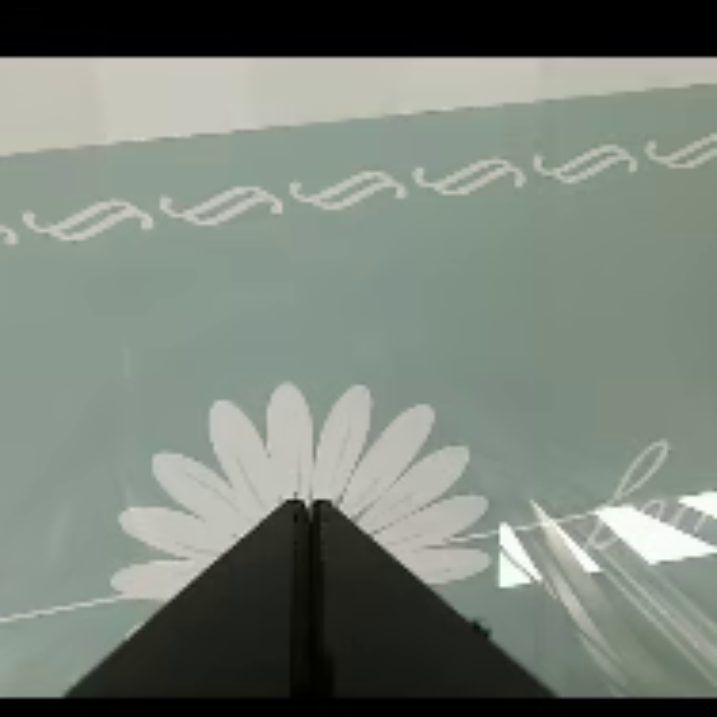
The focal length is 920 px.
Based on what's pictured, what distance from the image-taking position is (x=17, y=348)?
0.244m

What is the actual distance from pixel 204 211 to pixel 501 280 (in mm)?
90

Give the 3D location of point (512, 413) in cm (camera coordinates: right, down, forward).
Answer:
(4.8, 1.7, 28.9)

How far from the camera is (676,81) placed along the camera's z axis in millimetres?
270

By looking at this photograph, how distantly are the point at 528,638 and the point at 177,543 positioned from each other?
12.8cm

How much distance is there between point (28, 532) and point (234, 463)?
0.062 meters

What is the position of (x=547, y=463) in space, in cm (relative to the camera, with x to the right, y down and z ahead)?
(6.1, 3.4, 29.7)

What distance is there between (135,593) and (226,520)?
36 mm

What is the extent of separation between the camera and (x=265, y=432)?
0.885 ft

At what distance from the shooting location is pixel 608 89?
10.44 inches

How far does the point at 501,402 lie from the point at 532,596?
0.239ft

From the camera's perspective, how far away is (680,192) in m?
0.280

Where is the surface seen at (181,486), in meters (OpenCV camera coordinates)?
(-0.052, 0.038, 0.268)

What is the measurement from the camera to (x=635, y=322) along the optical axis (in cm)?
29.0

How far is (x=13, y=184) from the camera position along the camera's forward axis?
0.764ft

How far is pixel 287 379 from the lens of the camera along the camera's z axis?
267 mm

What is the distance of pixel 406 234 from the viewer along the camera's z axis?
0.263 meters

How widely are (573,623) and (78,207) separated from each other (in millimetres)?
213
